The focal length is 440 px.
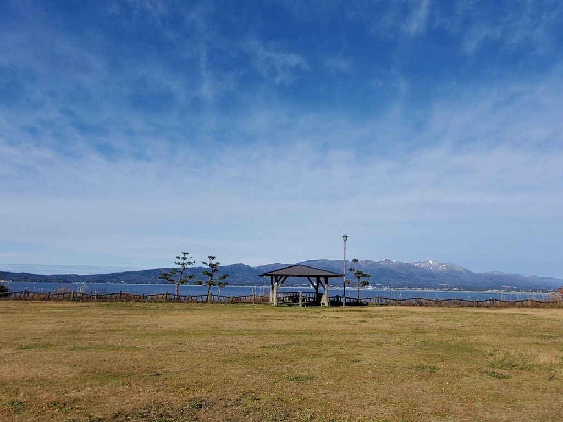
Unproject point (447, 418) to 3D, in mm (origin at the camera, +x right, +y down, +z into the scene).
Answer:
(2771, 3456, 7221)

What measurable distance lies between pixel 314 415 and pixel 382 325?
16.0 m

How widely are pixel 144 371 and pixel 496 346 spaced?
1145 centimetres

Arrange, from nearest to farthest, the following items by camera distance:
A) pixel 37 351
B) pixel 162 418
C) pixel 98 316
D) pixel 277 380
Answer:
pixel 162 418 → pixel 277 380 → pixel 37 351 → pixel 98 316

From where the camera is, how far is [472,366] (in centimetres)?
1154

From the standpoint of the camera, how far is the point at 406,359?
12521 millimetres

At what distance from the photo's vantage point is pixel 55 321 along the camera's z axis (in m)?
22.5

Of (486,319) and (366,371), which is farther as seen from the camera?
(486,319)

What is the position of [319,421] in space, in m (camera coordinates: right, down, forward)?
(0.63, 3.40, 7.11)

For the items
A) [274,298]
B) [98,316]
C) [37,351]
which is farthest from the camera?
[274,298]

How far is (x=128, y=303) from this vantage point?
38.7 meters

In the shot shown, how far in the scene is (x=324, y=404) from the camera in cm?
807

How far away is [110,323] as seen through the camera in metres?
22.0

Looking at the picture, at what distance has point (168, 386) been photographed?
930 cm

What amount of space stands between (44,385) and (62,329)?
35.2 feet

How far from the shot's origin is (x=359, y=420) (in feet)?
23.5

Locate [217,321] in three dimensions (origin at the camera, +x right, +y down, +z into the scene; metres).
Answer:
(-3.37, 5.90, 23.62)

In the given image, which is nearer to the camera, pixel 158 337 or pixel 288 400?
pixel 288 400

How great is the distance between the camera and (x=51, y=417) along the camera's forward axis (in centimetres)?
719

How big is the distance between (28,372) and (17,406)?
304 centimetres

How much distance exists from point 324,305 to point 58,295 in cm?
2422

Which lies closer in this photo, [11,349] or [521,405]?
[521,405]

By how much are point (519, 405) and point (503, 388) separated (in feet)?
4.37
